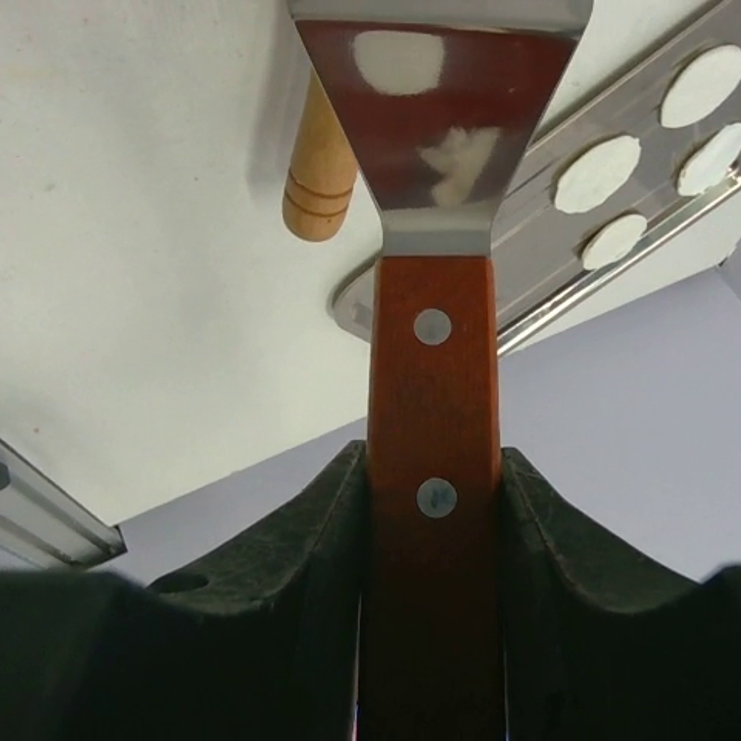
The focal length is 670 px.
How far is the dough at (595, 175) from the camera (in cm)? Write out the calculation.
Actual size ≈ 7.1 cm
Edge pixels: (557, 208), (638, 139)
Apparent size = √((638 − 557)² + (208 − 139)²) = 106 px
Depth = focal length × actual size ÷ apparent size = 670 × 7.1 ÷ 106 = 44.9 cm
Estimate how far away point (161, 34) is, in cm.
24.4
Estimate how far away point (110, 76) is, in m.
0.247
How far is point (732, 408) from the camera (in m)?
0.741
